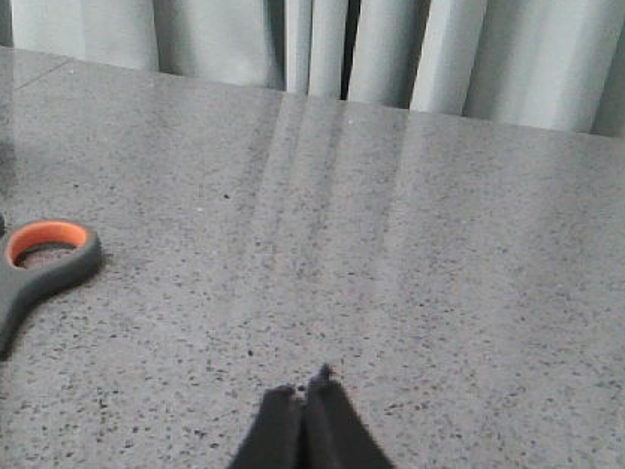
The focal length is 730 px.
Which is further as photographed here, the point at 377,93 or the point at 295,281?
the point at 377,93

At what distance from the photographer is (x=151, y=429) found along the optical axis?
0.231 m

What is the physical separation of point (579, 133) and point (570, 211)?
8.20 inches

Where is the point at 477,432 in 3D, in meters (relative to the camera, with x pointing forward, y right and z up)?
(0.251, 0.056, -0.068)

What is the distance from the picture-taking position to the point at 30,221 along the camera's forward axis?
325 millimetres

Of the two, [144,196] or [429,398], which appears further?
[144,196]

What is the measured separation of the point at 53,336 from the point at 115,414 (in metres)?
0.051

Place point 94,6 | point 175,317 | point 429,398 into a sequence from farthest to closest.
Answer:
point 94,6, point 175,317, point 429,398

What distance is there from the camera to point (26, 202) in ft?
1.220

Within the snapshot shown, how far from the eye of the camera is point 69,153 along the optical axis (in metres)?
0.445

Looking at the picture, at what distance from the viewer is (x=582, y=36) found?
2.060 ft

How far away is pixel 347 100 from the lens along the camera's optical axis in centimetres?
68.3

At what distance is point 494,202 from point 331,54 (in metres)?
0.255

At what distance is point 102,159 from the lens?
0.444 meters

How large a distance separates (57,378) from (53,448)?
3.5cm

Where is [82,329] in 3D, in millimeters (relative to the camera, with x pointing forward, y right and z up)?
(276, -87, -36)

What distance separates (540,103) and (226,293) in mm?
447

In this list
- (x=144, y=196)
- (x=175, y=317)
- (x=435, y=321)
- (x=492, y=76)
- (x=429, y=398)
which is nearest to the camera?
(x=429, y=398)

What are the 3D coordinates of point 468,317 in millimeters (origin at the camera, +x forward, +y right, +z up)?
(322, 69, -37)

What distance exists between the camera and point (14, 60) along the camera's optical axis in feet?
2.038

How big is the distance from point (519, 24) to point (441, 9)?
0.253 feet

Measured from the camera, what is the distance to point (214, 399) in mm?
248

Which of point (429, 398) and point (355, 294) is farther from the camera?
point (355, 294)
